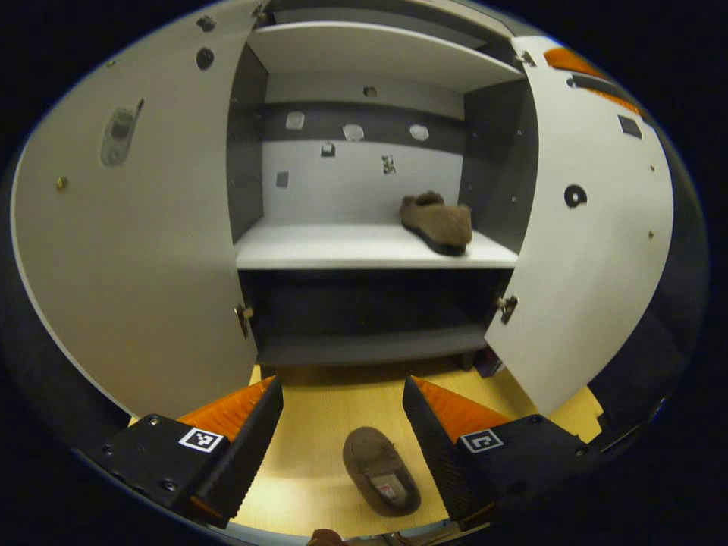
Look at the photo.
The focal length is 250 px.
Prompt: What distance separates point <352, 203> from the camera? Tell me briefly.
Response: The camera is 22.0 inches from point <352, 203>.

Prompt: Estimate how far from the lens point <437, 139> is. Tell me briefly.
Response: Approximately 19.3 inches.

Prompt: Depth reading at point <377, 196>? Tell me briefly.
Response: It's roughly 21.9 inches from the lens.

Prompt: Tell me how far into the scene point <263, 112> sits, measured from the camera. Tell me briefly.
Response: Around 15.9 inches.

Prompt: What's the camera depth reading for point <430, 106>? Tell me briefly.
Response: Roughly 17.5 inches.

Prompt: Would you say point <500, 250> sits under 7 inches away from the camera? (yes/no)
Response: no

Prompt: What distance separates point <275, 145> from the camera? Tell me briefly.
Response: 18.1 inches, roughly.

